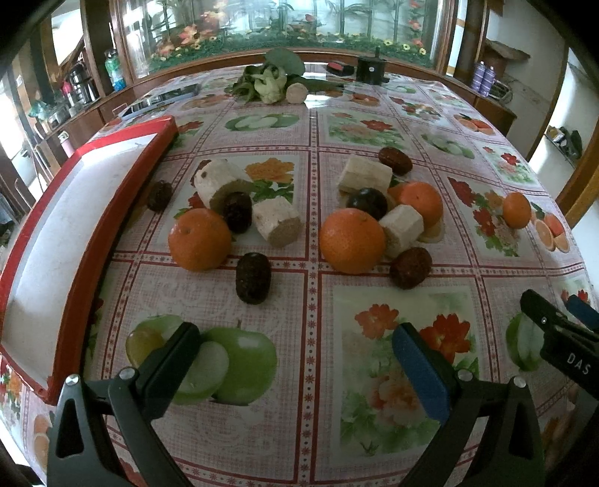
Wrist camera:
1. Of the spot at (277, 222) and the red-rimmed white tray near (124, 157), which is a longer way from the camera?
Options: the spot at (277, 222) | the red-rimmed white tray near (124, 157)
the red-rimmed white tray near (124, 157)
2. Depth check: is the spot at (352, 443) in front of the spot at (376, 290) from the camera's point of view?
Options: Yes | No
Yes
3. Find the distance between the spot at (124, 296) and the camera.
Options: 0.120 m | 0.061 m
0.120 m
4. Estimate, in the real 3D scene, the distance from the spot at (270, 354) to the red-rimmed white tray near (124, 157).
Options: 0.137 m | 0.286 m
0.286 m
